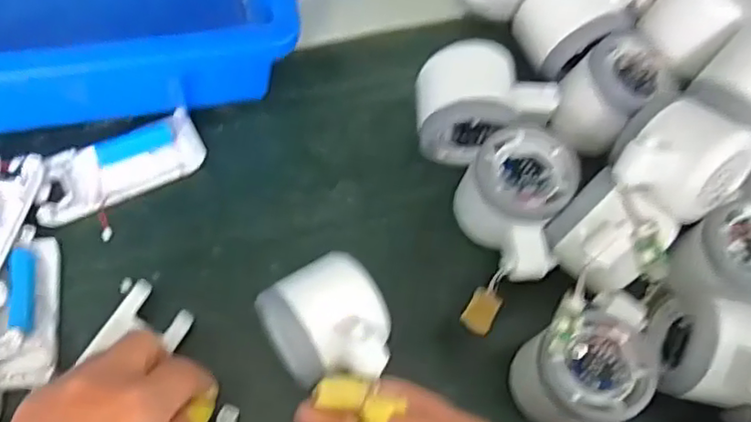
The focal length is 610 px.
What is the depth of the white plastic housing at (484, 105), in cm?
38.9
